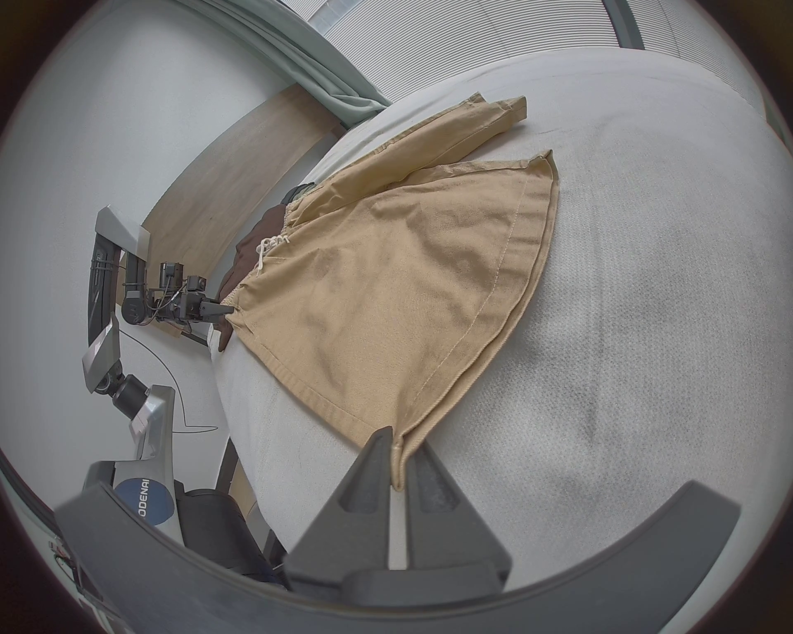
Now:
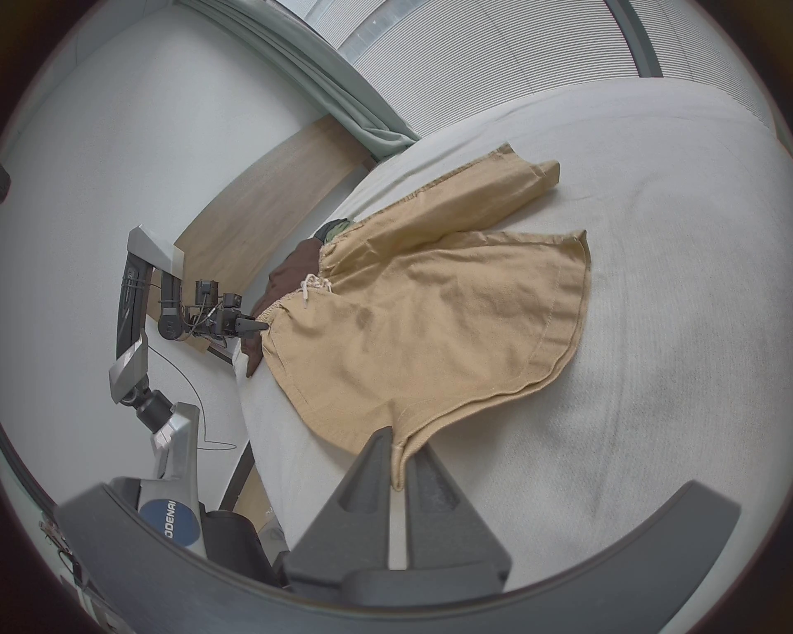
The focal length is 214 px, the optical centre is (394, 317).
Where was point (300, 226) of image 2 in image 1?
[268, 197]
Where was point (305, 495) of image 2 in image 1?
[272, 455]
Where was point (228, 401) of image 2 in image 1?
[208, 386]
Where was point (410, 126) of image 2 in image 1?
[381, 92]
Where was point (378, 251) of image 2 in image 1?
[343, 195]
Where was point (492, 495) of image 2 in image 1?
[463, 424]
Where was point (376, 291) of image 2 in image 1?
[341, 234]
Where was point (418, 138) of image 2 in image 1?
[389, 103]
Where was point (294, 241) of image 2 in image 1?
[261, 211]
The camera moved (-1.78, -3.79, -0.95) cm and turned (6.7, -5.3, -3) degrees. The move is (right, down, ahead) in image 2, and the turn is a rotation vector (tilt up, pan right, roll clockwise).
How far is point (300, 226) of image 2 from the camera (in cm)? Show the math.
Match in image 1: (268, 197)
Lens distortion: too large to triangulate
Depth ~ 98.9 cm
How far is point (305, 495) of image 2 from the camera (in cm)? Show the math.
Match in image 1: (272, 455)
Lens distortion: too large to triangulate
Depth ~ 17.2 cm
